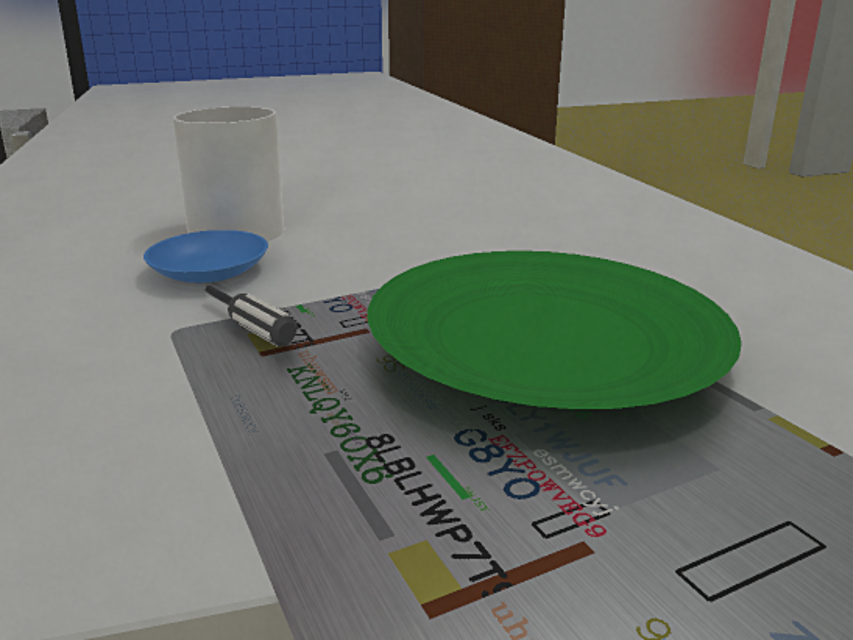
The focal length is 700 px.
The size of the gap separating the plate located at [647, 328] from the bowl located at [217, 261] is 4.7 inches.
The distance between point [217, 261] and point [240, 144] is 4.2 inches.
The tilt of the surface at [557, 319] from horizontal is 0°.
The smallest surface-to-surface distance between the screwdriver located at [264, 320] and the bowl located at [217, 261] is 0.6 inches.
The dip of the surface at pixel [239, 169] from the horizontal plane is 90°.
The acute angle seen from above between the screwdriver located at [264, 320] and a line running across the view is 44°.
